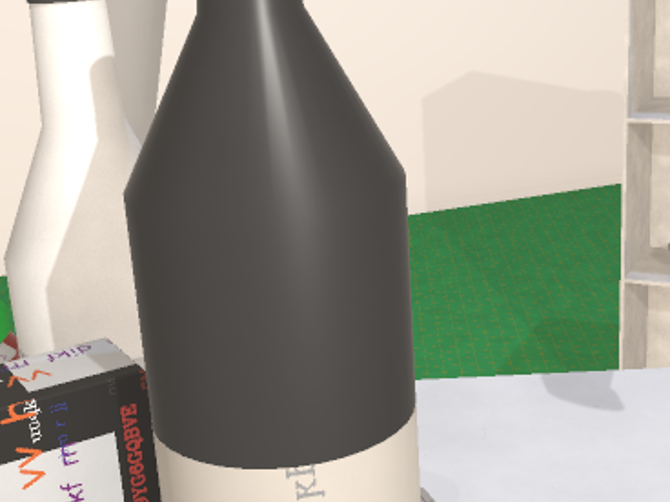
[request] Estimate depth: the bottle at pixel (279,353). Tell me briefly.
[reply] Roughly 33.1 centimetres.
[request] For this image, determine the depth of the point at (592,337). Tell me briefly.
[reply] Around 279.4 centimetres.
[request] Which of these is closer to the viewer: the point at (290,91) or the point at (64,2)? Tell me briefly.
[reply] Looks like the point at (290,91).
